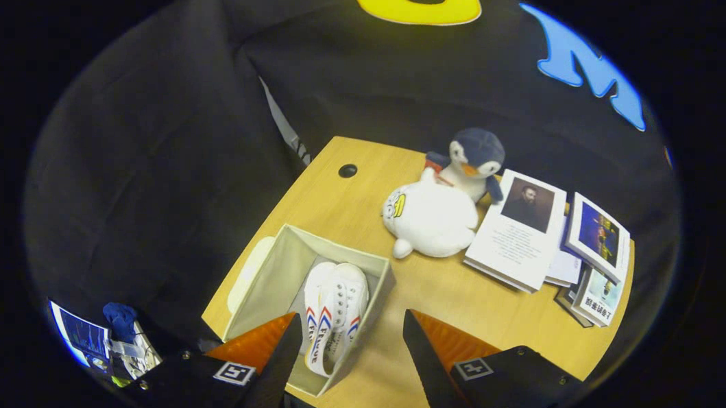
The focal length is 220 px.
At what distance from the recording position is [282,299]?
0.358 meters

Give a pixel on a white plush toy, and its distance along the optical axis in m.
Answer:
(430, 219), 0.377 m

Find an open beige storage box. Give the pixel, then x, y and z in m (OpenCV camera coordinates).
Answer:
(275, 275), at (-0.145, 0.132, 0.333)

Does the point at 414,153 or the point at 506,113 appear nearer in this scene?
the point at 506,113

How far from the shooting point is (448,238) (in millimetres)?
372

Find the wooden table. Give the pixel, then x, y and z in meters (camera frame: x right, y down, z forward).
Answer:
(453, 302), at (0.179, 0.210, 0.370)

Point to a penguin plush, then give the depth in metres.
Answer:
(474,161), 0.350 metres

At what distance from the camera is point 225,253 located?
79.6 cm

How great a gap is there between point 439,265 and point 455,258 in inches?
1.58

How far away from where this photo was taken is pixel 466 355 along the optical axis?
7.6 centimetres

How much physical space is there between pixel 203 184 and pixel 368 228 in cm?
63.6

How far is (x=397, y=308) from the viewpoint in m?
0.384

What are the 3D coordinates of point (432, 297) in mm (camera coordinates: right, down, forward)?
(137, 204, 384)

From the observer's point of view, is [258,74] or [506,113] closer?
[506,113]

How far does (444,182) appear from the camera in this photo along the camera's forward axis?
0.431 metres

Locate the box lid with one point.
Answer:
(247,277)

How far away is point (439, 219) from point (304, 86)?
64.7cm

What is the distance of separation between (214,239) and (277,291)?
0.597 meters

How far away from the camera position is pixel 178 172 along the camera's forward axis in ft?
1.919

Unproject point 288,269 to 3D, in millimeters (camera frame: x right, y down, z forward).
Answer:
(-130, 129, 363)

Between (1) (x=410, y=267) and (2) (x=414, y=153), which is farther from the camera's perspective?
(2) (x=414, y=153)

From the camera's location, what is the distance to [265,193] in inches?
35.87
